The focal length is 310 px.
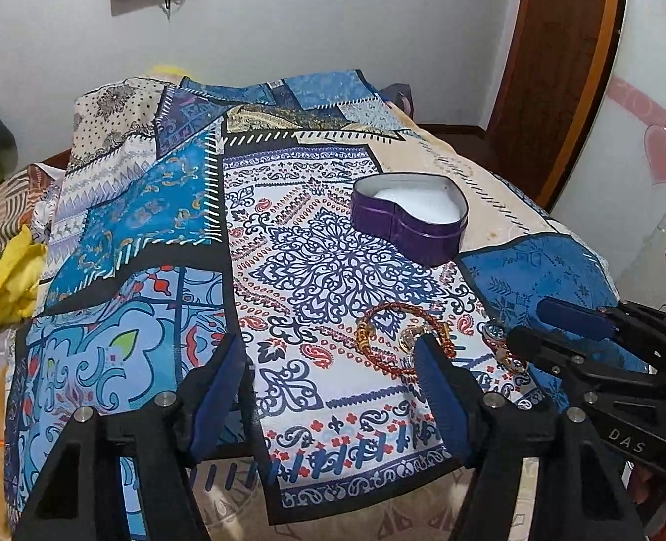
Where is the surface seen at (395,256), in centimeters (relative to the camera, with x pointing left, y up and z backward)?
(-4.7, 1.1, -22.7)

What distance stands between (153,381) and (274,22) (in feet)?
4.826

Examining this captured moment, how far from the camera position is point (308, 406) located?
12.6 centimetres

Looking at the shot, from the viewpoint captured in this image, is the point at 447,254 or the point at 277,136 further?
the point at 277,136

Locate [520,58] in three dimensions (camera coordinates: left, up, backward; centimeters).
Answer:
(-122.4, 135.6, -132.5)

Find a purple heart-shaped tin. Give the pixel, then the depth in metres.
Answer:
(412, 220), 0.207 metres

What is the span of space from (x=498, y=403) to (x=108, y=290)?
0.760 ft

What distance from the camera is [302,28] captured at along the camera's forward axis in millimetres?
1074

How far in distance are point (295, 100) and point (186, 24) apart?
2.771ft

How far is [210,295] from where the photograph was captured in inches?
6.59

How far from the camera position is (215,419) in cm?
7.8

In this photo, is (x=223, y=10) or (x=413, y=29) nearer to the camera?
(x=223, y=10)

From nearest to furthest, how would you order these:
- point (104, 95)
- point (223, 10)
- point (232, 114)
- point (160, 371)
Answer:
point (160, 371) → point (232, 114) → point (104, 95) → point (223, 10)

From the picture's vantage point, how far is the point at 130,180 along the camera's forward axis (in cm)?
37.3

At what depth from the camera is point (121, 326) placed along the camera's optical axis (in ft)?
0.420

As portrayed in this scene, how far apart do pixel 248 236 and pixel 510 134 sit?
2109 millimetres

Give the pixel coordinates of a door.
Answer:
(560, 57)

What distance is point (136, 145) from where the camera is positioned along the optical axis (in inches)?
15.09

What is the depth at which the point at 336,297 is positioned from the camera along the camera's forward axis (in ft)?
0.644
